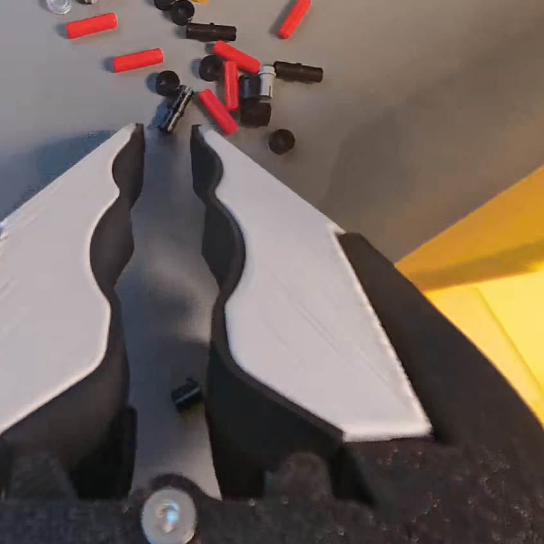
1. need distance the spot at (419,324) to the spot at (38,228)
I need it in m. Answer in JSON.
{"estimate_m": 0.066}
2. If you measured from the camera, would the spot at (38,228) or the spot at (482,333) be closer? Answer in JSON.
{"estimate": "spot at (38,228)"}
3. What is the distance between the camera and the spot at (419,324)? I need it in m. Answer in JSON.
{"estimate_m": 0.086}
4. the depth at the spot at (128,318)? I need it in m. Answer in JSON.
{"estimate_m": 0.151}
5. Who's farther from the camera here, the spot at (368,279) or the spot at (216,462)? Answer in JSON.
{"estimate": "spot at (216,462)"}
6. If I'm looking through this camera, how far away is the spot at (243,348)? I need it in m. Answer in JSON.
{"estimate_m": 0.077}
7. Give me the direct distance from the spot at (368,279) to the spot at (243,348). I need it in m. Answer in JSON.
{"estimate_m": 0.026}
